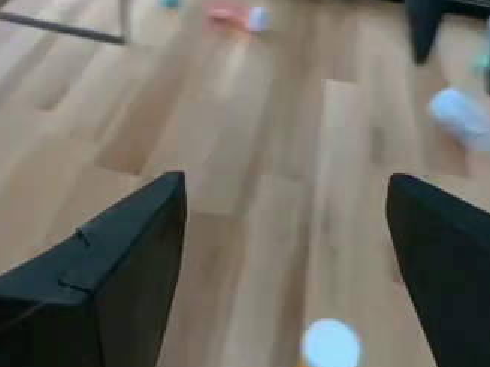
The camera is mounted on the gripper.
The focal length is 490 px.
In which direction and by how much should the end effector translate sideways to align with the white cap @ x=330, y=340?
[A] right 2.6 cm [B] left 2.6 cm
A
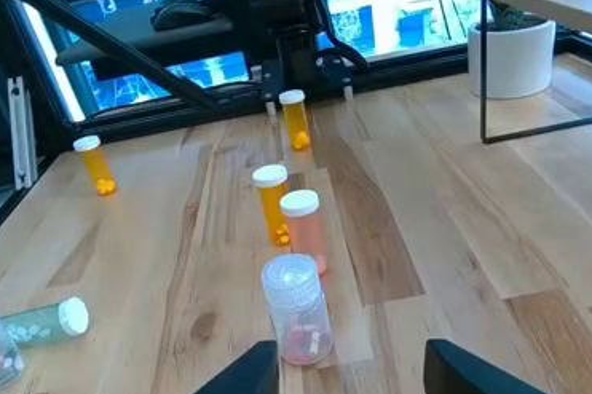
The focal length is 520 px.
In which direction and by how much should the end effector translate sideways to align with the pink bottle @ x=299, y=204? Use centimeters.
left 2.0 cm
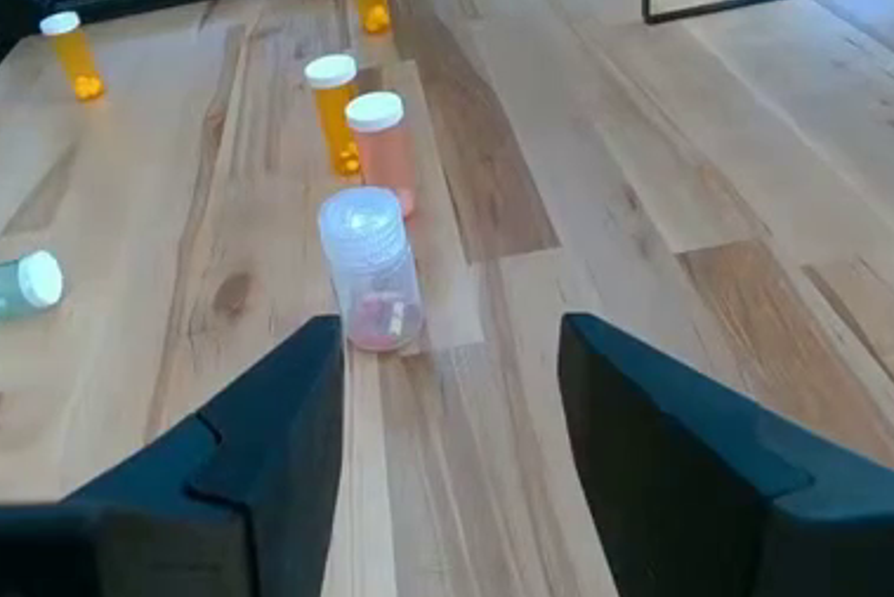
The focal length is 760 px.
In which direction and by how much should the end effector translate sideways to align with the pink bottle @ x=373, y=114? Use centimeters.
left 2.0 cm
